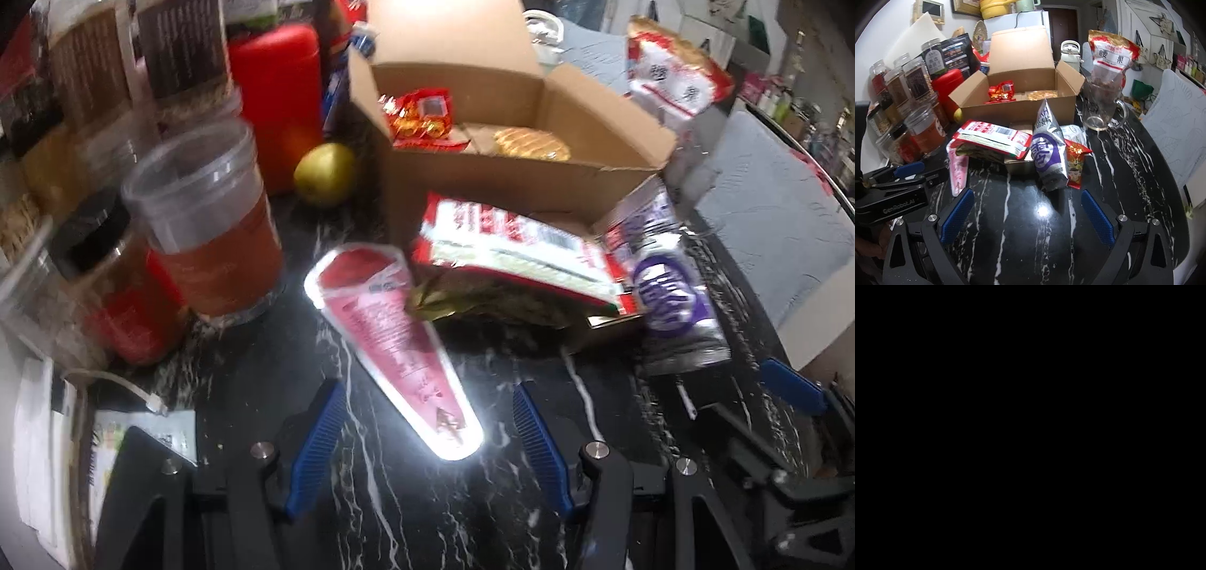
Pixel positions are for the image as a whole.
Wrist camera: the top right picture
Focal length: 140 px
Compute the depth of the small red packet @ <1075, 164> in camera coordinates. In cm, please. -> 18.4
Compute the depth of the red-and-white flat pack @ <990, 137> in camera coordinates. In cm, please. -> 21.5
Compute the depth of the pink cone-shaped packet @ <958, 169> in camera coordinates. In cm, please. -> 23.4
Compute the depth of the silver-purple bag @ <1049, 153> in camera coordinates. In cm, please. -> 16.8
